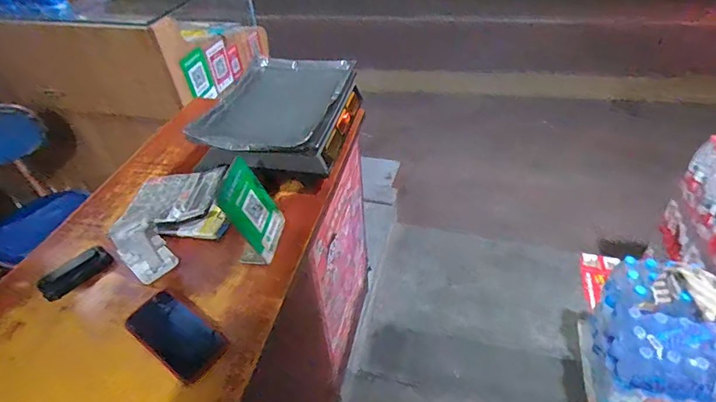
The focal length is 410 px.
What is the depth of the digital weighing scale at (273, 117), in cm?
89.3
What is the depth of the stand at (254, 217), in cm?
69.7
